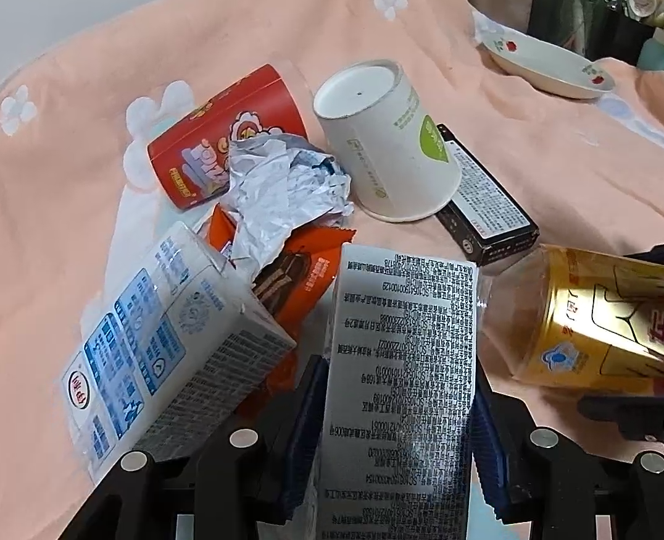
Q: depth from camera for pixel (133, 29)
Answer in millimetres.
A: Roughly 234 millimetres.
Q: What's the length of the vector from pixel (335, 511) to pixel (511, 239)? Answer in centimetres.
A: Close to 17.9 centimetres.
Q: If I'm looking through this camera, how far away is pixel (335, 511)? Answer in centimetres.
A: 7.9 centimetres from the camera.
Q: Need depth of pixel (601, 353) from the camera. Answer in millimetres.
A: Estimated at 118 millimetres.
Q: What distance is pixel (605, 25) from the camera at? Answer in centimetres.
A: Approximately 40.7 centimetres.
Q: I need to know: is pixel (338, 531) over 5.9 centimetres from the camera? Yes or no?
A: yes
